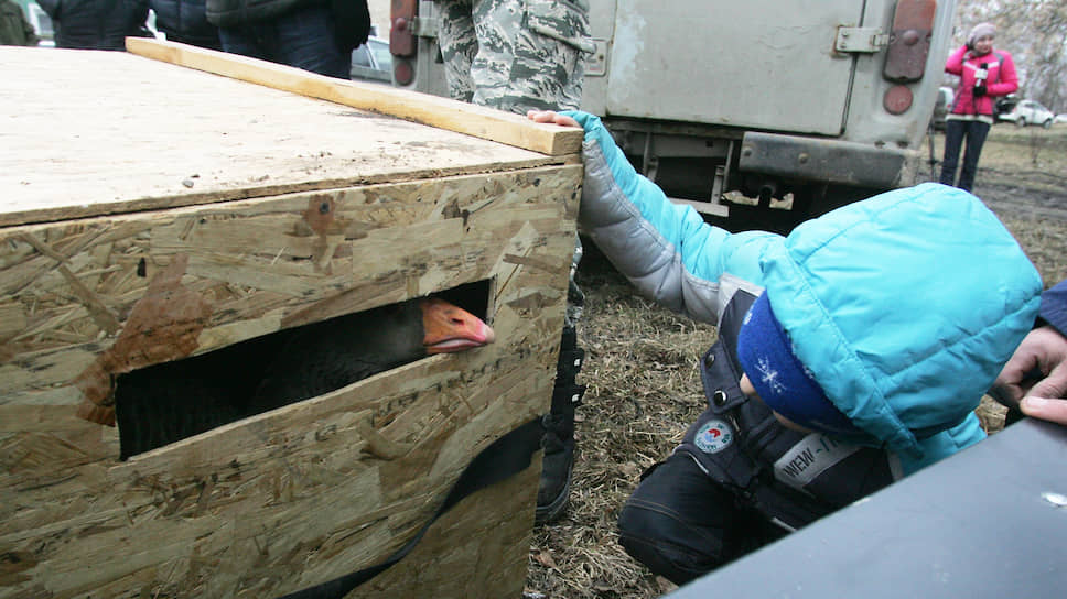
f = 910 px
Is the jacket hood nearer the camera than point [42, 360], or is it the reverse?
point [42, 360]
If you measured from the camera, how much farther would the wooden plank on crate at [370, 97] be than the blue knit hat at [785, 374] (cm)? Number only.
26.1
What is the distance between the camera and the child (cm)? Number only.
89.3
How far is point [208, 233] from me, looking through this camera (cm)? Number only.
71.8
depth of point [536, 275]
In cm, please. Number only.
98.9
